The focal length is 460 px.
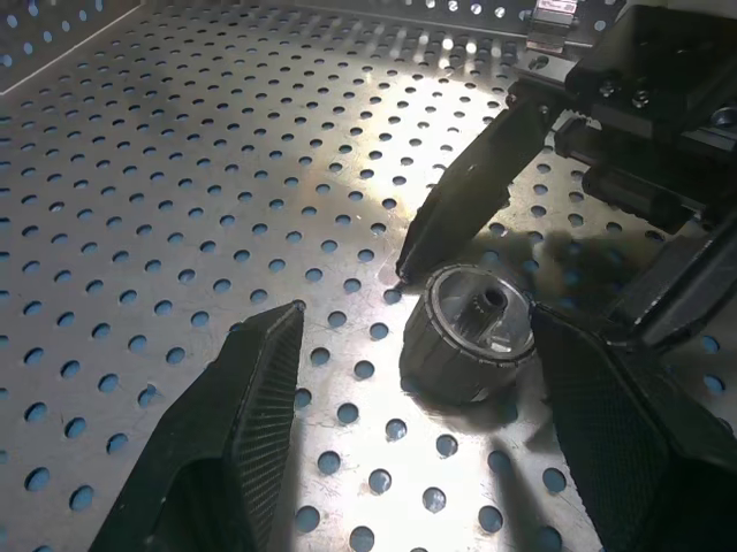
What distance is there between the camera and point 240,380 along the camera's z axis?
0.240ft

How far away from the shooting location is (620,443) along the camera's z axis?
0.070 meters

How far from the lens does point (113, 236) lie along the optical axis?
0.596 ft

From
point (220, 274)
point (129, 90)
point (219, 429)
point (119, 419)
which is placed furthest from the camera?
point (129, 90)

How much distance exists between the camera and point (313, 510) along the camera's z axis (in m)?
0.117

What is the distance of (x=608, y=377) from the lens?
7.4cm

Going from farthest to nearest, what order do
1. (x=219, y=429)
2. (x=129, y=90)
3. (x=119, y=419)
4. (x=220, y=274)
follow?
1. (x=129, y=90)
2. (x=220, y=274)
3. (x=119, y=419)
4. (x=219, y=429)

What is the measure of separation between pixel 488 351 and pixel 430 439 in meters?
0.032

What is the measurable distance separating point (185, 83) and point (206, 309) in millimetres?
167

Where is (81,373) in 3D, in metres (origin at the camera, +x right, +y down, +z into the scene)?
(-0.091, 0.030, 0.144)

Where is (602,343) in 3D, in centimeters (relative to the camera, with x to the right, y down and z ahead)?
(4.2, 1.1, 8.0)

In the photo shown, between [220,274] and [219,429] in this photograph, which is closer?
[219,429]

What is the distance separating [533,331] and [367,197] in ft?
0.347

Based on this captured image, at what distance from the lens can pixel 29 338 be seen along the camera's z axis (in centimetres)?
15.2

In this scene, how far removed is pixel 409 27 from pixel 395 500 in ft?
0.961

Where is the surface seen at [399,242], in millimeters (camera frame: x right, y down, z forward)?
(13, -15, 177)

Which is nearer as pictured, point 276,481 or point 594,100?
point 276,481

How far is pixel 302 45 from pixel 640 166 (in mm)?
225

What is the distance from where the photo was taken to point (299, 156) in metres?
0.213

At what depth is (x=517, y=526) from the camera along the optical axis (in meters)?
0.114

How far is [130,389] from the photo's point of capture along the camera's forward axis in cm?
14.0

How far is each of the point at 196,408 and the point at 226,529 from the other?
1.8 centimetres

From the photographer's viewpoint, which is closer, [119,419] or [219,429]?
[219,429]
